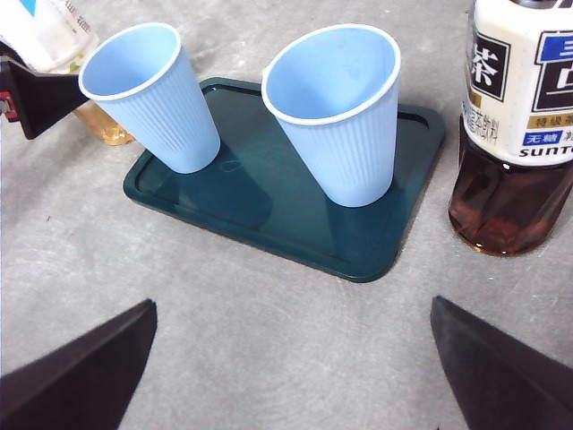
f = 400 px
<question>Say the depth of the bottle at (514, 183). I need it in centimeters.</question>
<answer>about 20.3 centimeters</answer>
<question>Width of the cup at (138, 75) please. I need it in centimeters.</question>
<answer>about 7.3 centimeters</answer>
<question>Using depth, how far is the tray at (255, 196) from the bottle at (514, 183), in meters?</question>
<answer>about 0.203 meters</answer>
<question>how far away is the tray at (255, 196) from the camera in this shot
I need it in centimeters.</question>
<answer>about 34.7 centimeters</answer>
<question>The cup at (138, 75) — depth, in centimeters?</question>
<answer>about 34.8 centimeters</answer>
